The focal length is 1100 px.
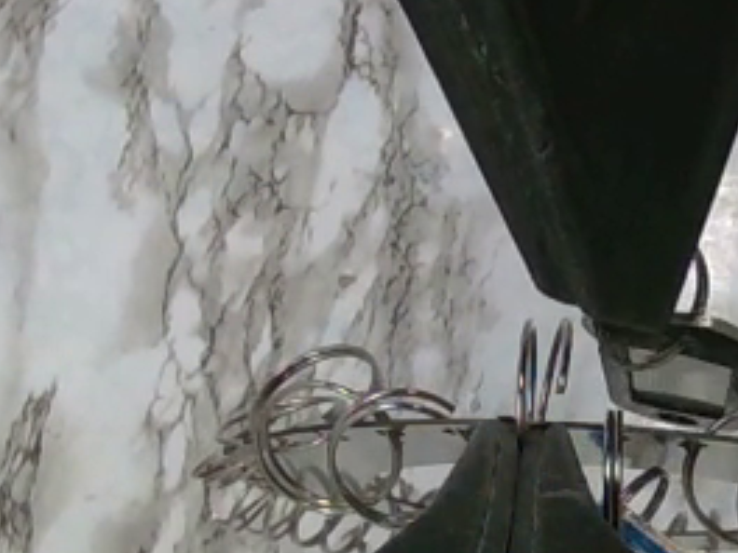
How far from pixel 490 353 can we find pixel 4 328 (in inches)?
7.68

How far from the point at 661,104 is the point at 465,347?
0.889ft

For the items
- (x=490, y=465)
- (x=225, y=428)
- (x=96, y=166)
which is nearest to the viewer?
(x=490, y=465)

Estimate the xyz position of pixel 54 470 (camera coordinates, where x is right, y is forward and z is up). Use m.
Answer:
(-0.111, 0.419, -0.070)

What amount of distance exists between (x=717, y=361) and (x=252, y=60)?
34.8 centimetres

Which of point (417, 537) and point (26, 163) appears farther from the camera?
point (26, 163)

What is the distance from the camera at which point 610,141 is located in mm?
112

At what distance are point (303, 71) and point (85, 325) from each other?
12.9 cm

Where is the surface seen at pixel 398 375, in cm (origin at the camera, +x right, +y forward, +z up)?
(1.1, 38.6, -3.5)

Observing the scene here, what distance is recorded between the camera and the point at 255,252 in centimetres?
42.5

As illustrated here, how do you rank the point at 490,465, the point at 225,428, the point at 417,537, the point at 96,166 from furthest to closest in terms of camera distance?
the point at 96,166, the point at 225,428, the point at 490,465, the point at 417,537

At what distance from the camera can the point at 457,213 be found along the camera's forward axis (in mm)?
402

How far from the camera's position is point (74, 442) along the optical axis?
0.421 metres

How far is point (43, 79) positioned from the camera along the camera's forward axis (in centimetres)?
49.4

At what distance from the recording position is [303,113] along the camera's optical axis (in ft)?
1.450

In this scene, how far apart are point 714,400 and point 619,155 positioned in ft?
0.177

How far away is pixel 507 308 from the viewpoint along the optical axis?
38.0 cm

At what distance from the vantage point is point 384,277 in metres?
0.402

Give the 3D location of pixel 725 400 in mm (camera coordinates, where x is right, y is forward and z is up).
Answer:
(51, 150, -18)

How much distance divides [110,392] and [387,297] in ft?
0.358

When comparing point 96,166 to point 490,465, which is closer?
point 490,465

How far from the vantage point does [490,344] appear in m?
0.377

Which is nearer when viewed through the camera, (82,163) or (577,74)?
(577,74)
